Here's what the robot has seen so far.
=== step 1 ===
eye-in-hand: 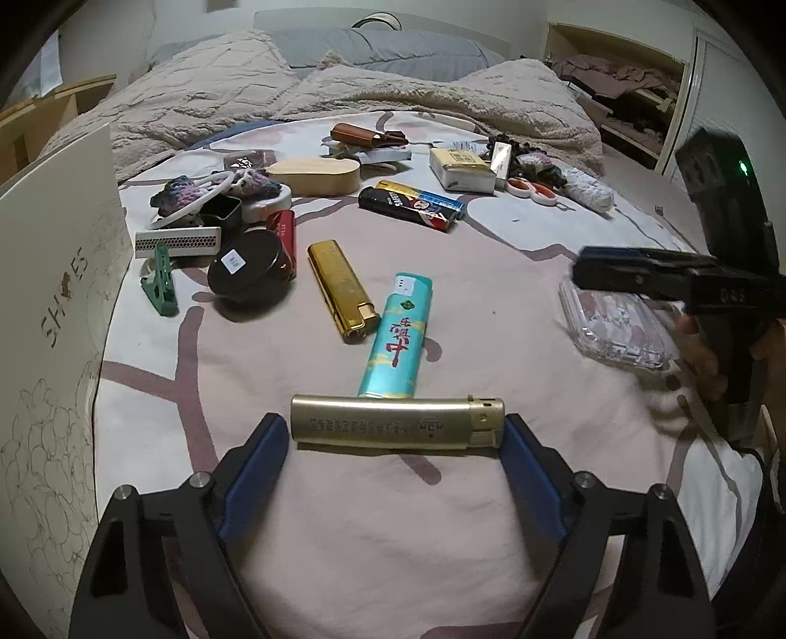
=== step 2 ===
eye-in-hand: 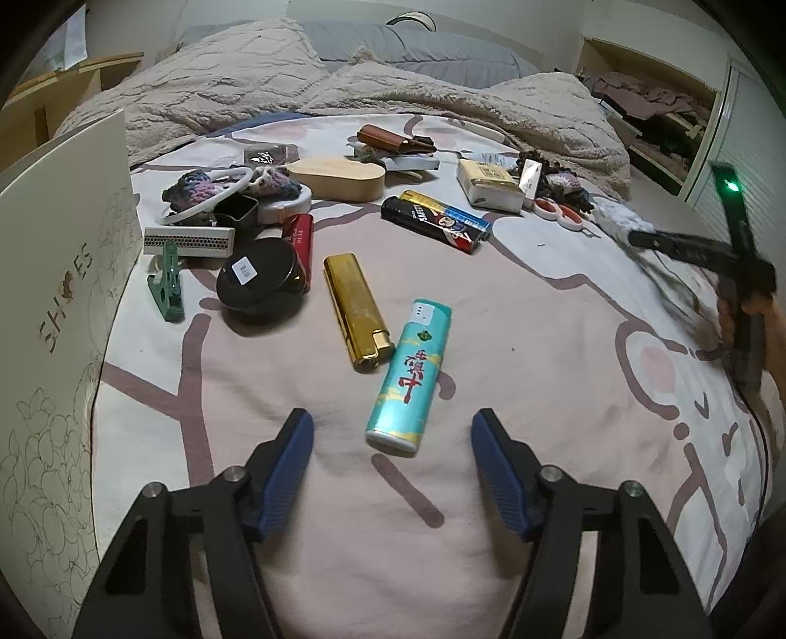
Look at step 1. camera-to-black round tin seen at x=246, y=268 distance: 14.4 cm
